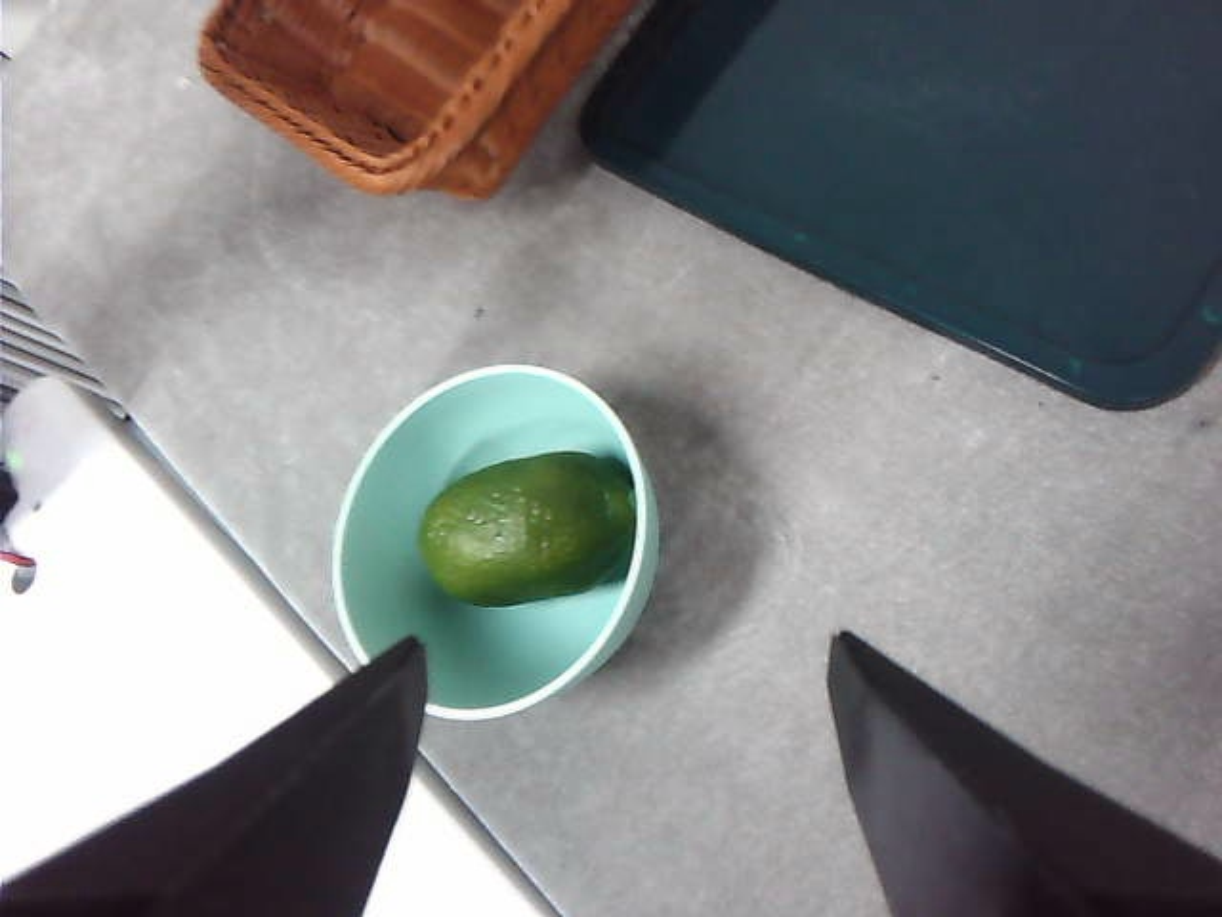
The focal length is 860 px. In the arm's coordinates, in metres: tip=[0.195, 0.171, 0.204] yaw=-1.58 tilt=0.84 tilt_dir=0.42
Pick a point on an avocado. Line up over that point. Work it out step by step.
Avocado: pixel (531, 528)
Spot straight below the gripper: (861, 739)
Error right in the image ≈ -0.093 m
Error up in the image ≈ 0.064 m
Image right, in the arm's axes = (cos(yaw), sin(yaw)) = (cos(-1.58), sin(-1.58)) = (-0.009, -1.000)
Image up, in the arm's axes = (-sin(yaw), cos(yaw)) = (1.000, -0.009)
Move = error right × image right + error up × image up = -0.093 × (-0.009, -1.000) + 0.064 × (1.000, -0.009) = (0.065, 0.092) m
Target = tip + move = (0.195, 0.171) + (0.065, 0.092) = (0.260, 0.263) m
Length of the move = √(0.065² + 0.092²) = 0.113 m
Lined up already (within 0.02 m)? 0.113 ≥ 0.02, so no
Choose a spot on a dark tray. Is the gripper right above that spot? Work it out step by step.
Dark tray: pixel (957, 172)
Spot straight below the gripper: (861, 739)
Error right in the image ≈ 0.053 m
Error up in the image ≈ 0.195 m
Image right, in the arm's axes = (cos(yaw), sin(yaw)) = (cos(-1.58), sin(-1.58)) = (-0.009, -1.000)
Image up, in the arm's axes = (-sin(yaw), cos(yaw)) = (1.000, -0.009)
Move = error right × image right + error up × image up = 0.053 × (-0.009, -1.000) + 0.195 × (1.000, -0.009) = (0.195, -0.055) m
Target = tip + move = (0.195, 0.171) + (0.195, -0.055) = (0.390, 0.116) m
Length of the move = √(0.195² + (-0.055)²) = 0.203 m
Lined up (within 0.02 m)? 0.203 ≥ 0.02, so no
